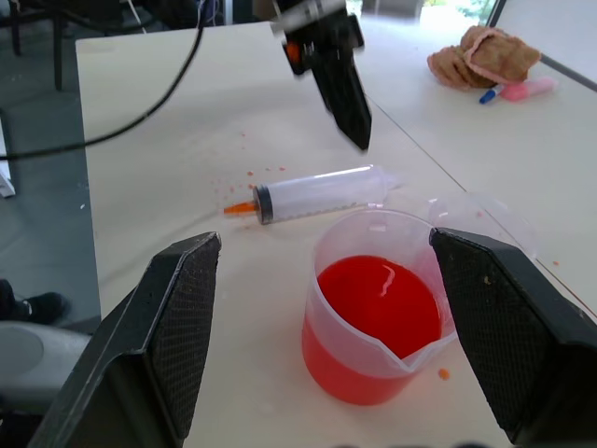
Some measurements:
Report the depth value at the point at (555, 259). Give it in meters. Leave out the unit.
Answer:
0.35
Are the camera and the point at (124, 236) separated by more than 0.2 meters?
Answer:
yep
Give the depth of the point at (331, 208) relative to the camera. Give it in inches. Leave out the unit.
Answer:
15
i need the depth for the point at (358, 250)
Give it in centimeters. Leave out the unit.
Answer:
25
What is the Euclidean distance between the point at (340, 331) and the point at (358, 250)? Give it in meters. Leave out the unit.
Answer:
0.07
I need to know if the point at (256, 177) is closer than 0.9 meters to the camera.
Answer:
yep
